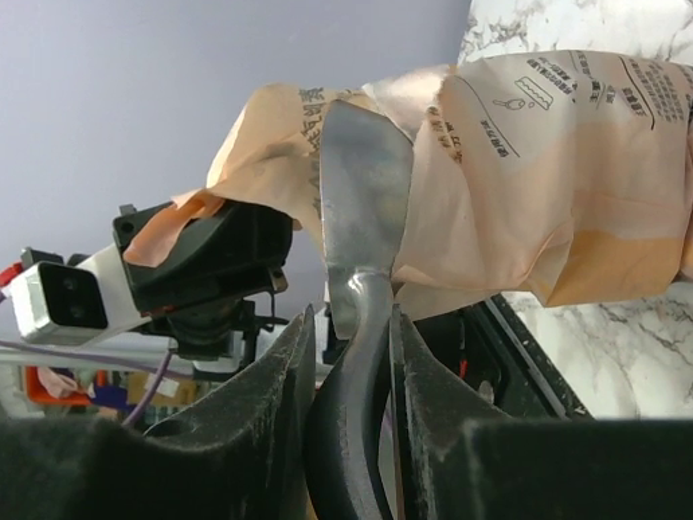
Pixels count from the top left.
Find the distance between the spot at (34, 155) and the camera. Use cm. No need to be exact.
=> 71 cm
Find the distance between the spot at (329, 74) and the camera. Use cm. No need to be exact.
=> 70 cm
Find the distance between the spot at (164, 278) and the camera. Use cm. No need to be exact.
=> 32 cm
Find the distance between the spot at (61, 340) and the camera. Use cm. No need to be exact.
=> 32 cm
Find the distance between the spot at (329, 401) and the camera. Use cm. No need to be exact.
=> 12 cm
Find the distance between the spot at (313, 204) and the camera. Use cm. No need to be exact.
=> 23 cm
